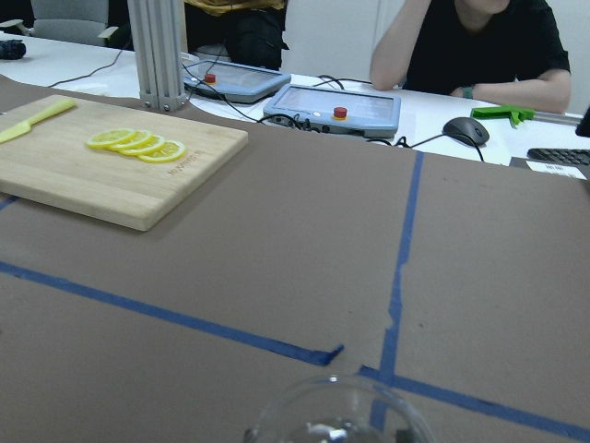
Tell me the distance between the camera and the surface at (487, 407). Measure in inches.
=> It's roughly 10.7 in from the lens.
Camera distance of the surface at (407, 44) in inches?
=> Its depth is about 44.8 in.
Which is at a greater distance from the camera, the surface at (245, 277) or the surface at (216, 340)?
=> The surface at (245, 277) is more distant.
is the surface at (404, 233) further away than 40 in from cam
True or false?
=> false
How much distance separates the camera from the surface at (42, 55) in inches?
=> Estimated at 51.3 in.
